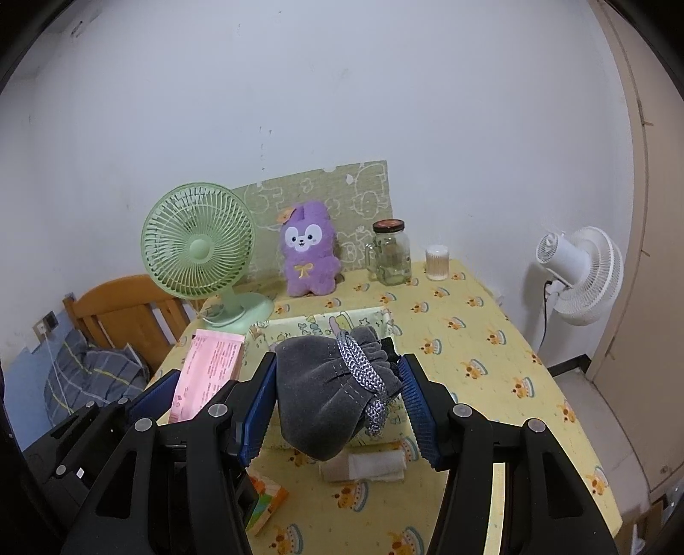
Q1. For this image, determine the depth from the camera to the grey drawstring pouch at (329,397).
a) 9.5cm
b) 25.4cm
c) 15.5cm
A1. a)

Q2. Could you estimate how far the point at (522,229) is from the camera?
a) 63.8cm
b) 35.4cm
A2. a)

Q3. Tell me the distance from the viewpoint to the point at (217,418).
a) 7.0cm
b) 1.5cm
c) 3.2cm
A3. a)

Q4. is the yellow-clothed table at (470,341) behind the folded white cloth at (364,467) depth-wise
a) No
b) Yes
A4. b)

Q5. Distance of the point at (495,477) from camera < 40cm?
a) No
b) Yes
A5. b)

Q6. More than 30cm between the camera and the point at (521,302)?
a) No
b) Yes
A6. b)

